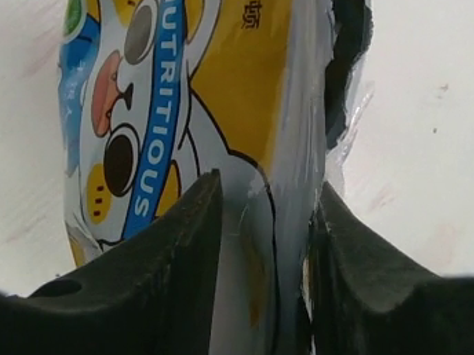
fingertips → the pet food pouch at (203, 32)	5.0cm
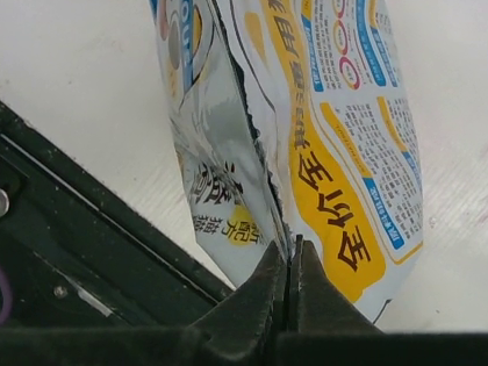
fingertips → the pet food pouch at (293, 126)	6.1cm
